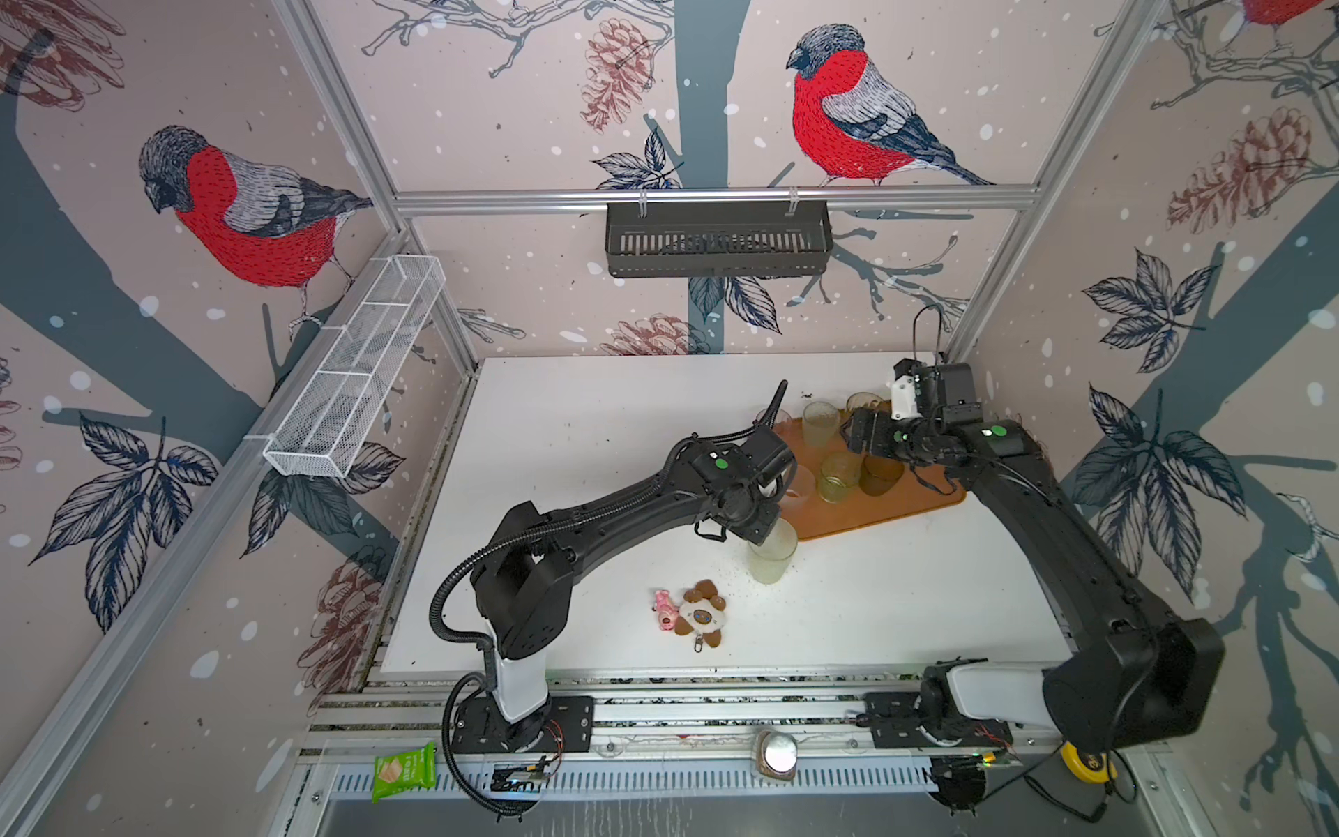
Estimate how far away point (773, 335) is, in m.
1.230
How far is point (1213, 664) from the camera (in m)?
0.396
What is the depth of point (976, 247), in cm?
104.6
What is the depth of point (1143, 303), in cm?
72.7
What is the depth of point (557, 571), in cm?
43.9
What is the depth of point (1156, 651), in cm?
38.4
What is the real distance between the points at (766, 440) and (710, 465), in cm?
10.0
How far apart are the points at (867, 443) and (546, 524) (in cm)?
46.1
